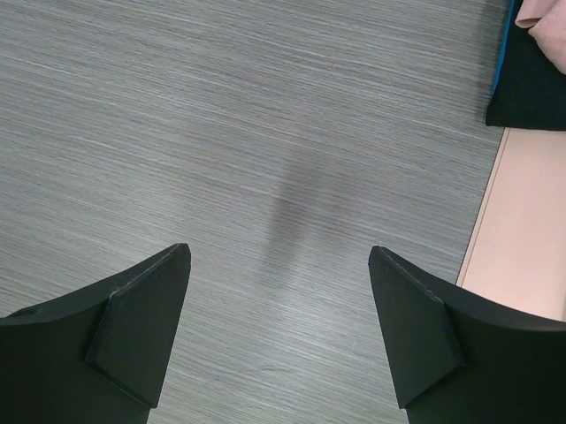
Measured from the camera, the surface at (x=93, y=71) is 29.8 centimeters away.
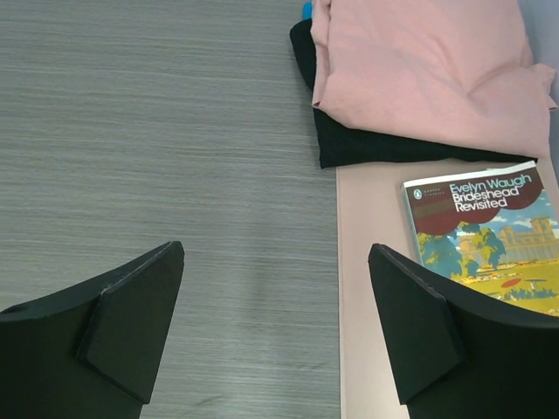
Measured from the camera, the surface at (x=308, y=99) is 41.3 centimeters away.
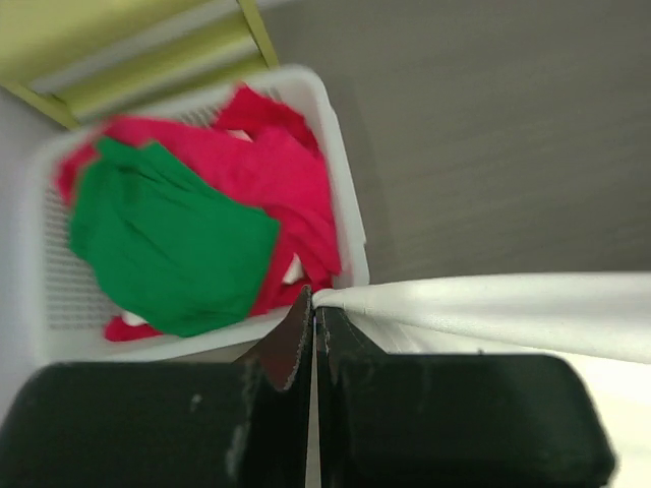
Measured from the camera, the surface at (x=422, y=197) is 47.3 centimeters away.
